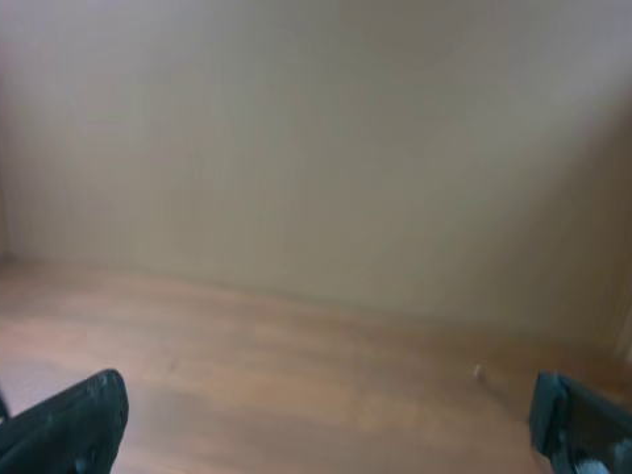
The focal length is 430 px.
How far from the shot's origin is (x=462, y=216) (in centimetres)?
92.1

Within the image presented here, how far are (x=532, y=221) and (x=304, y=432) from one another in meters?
0.633

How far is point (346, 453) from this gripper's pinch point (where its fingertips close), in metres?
0.596

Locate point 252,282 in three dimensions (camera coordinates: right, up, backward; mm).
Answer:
(-156, -112, -1070)

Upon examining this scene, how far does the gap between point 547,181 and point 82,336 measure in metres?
0.988

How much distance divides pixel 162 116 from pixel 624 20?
964mm

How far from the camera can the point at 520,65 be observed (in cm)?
81.8

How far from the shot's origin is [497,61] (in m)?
0.825

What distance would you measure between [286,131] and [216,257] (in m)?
0.359

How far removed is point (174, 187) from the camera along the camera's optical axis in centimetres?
103.8

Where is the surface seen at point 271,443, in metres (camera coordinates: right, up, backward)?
(-0.064, -0.302, -0.629)

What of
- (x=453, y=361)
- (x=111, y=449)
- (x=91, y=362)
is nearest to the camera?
(x=111, y=449)

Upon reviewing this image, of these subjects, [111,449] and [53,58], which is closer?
[111,449]

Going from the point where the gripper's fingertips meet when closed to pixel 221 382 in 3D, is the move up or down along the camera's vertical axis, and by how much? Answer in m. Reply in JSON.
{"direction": "down", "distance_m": 0.219}

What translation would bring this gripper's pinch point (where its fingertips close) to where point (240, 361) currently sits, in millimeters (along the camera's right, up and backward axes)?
(-146, -200, -719)

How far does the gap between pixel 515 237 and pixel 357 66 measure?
499mm

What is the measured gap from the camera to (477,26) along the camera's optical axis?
2.680 feet

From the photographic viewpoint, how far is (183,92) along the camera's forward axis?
0.968 m

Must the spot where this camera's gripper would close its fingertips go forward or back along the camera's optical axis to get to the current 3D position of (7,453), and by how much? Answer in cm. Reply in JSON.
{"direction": "back", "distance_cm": 3.0}

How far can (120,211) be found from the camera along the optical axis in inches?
42.78

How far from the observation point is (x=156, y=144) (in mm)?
1015

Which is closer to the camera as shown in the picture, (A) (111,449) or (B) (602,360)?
(A) (111,449)

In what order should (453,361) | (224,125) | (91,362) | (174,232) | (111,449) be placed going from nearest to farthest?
1. (111,449)
2. (91,362)
3. (453,361)
4. (224,125)
5. (174,232)

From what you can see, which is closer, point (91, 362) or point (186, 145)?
point (91, 362)

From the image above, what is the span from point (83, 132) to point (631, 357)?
4.451ft

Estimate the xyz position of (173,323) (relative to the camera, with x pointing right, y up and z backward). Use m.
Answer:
(-0.303, -0.184, -0.925)

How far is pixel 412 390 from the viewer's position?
76.8cm
